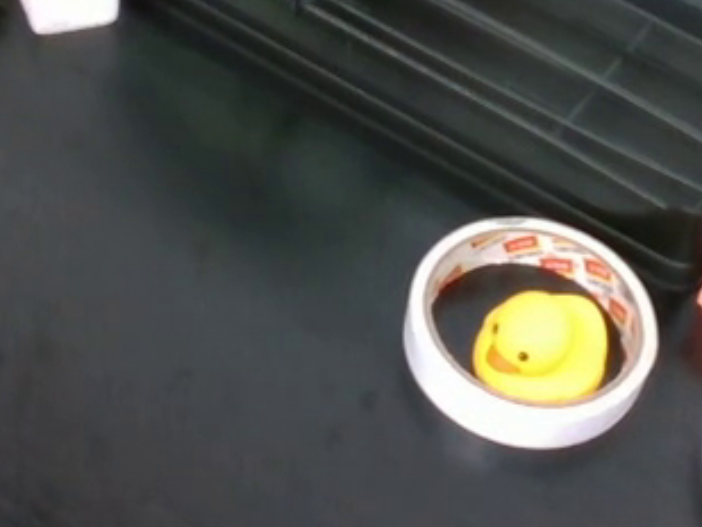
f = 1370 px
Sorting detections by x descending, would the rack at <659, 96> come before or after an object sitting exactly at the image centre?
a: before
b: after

a: before

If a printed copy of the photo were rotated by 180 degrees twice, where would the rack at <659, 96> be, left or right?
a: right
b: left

a: right

